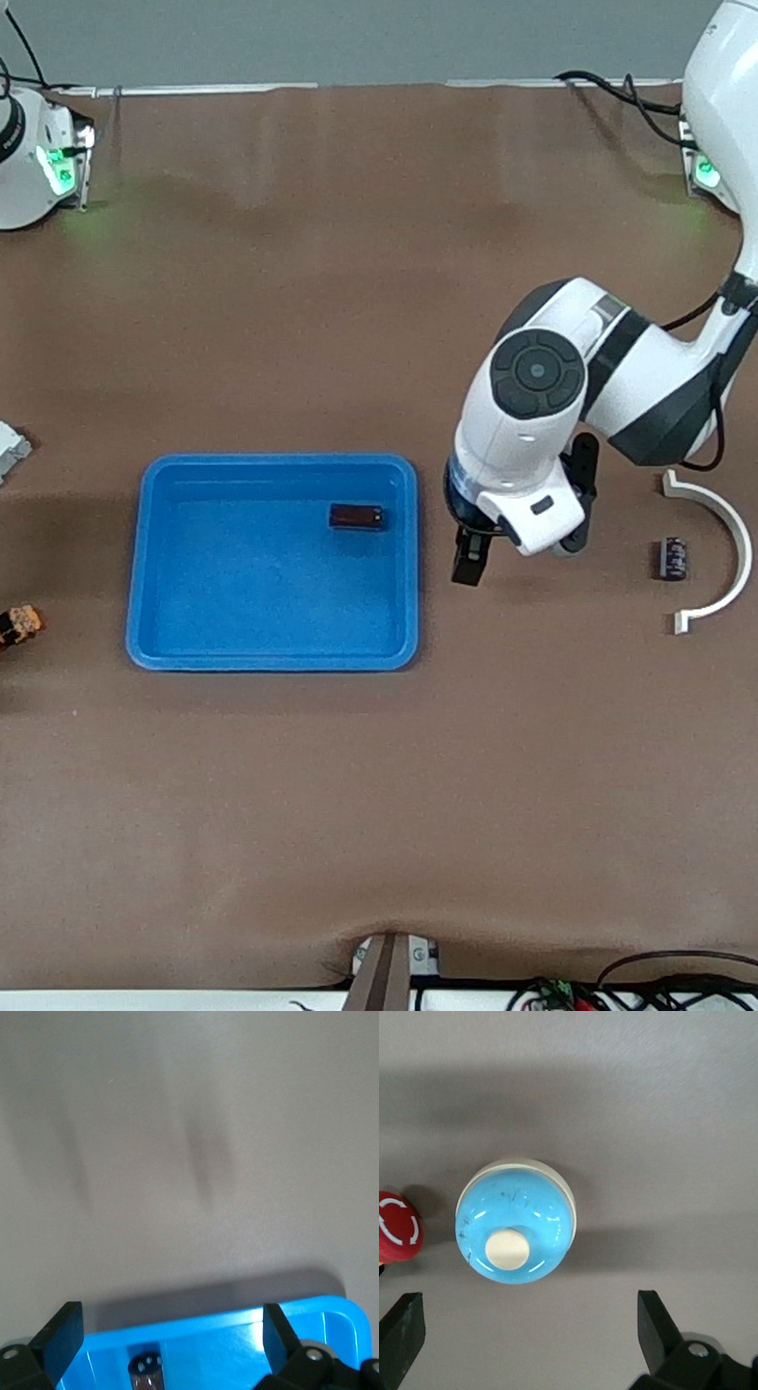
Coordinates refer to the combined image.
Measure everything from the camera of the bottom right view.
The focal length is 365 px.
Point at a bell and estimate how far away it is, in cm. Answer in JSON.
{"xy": [516, 1232], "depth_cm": 16.7}
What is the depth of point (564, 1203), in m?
0.18
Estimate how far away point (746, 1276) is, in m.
0.21
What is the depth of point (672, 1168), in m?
0.20
